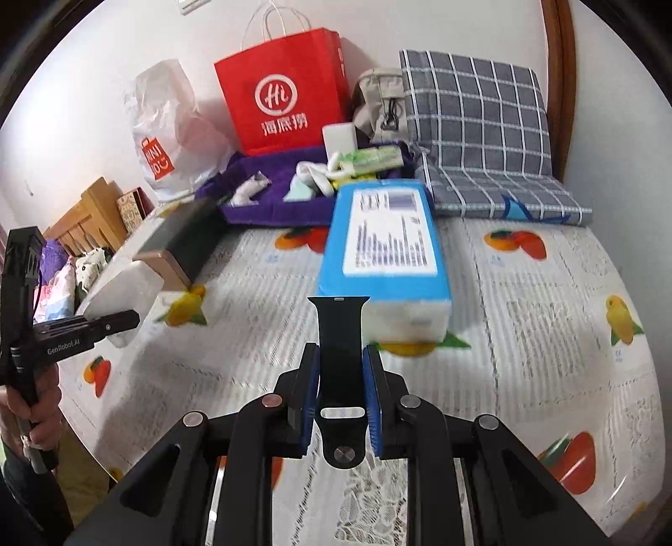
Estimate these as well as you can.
Looking at the blue tissue pack, how wide is it?
roughly 8.6 cm
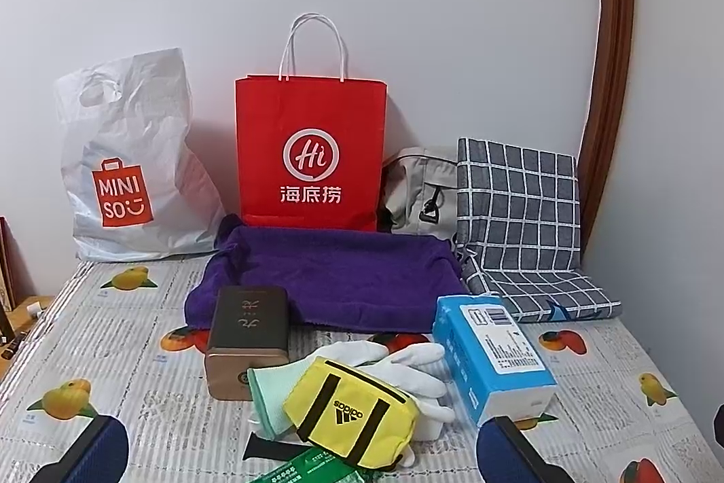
Looking at the yellow pouch, how wide is it?
roughly 7.2 cm
